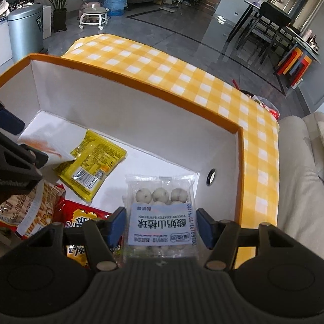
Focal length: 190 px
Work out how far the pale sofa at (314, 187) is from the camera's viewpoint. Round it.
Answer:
Approximately 41 cm
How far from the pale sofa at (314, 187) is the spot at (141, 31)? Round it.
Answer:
Approximately 186 cm
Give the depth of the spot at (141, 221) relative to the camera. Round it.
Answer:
Approximately 13 cm
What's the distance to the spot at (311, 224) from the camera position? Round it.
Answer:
Approximately 35 cm
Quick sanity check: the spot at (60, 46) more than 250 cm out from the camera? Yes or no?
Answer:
No
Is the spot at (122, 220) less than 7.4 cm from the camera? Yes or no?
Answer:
No
